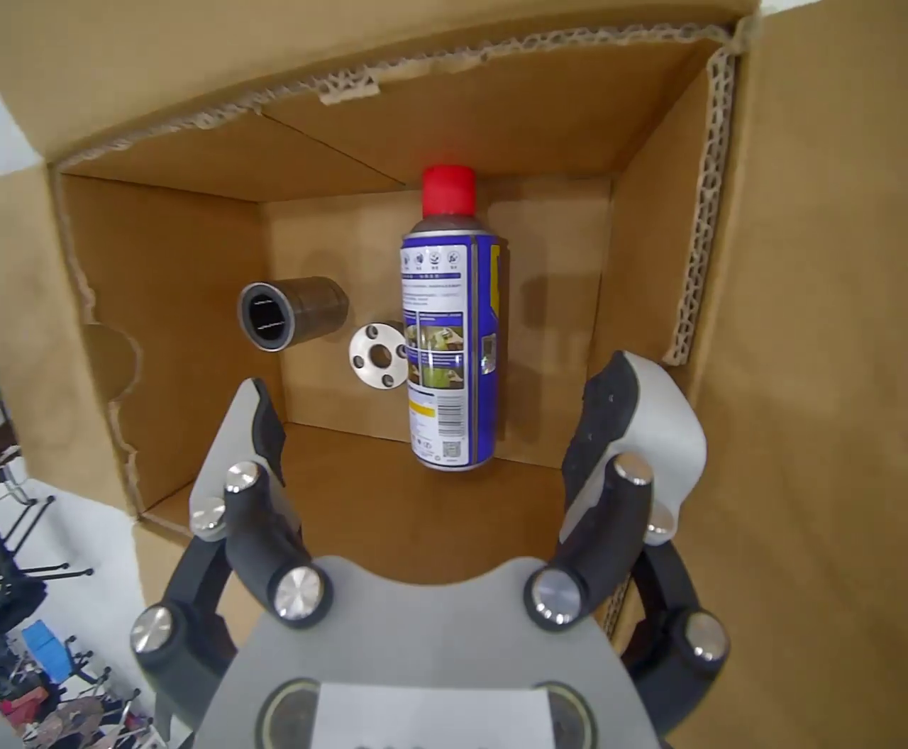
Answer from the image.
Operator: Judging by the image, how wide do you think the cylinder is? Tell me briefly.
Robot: Something like 5 centimetres.
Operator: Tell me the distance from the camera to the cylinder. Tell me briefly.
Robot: The cylinder sits about 23 centimetres away.
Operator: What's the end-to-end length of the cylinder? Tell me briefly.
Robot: I'd say 8 centimetres.
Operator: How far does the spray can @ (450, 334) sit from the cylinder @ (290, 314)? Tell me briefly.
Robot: ~11 centimetres
